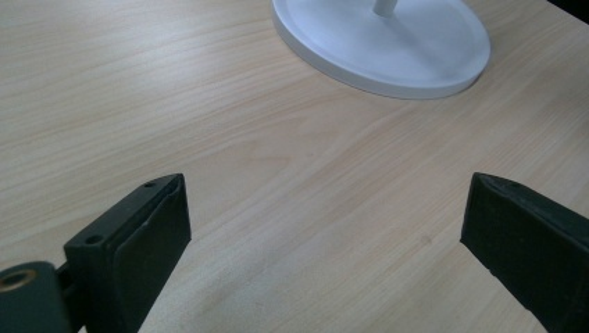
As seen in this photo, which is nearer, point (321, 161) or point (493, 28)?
point (321, 161)

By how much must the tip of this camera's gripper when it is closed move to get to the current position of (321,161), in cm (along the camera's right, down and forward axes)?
(0.7, -0.9, 7.5)

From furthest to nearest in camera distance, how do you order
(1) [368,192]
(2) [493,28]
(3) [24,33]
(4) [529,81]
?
1. (2) [493,28]
2. (4) [529,81]
3. (3) [24,33]
4. (1) [368,192]

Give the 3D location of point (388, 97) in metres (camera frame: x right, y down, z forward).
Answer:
(0.073, -0.052, 0.229)

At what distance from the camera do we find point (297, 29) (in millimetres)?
241

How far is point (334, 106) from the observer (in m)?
0.21

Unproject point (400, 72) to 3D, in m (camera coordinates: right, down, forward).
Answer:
(0.083, -0.072, 0.232)

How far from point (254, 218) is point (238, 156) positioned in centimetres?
4.1

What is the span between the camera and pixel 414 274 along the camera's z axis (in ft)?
0.52

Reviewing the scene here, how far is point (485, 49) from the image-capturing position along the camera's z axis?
27.1cm

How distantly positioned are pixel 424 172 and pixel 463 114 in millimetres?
75

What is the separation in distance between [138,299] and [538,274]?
3.51 inches

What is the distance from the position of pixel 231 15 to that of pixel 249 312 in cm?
23.0

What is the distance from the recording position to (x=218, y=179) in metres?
0.17

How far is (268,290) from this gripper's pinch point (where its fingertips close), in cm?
6.4

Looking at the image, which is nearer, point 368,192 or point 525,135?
point 368,192

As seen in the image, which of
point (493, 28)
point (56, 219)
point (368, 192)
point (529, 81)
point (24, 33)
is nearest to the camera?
point (56, 219)

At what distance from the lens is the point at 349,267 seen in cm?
15.4

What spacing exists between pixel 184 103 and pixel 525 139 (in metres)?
0.25

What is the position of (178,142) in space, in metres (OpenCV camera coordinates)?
(-0.068, -0.014, 0.179)

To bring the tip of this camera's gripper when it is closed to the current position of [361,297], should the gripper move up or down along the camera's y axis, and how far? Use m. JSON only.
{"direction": "down", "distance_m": 0.058}

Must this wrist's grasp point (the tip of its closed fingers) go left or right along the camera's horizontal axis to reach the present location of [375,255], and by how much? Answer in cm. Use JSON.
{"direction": "right", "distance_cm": 3.3}

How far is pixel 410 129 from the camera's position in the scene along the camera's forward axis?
215mm

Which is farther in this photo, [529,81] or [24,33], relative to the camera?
[529,81]

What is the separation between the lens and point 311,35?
240 mm

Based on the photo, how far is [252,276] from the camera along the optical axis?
144 millimetres

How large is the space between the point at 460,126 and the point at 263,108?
148 millimetres
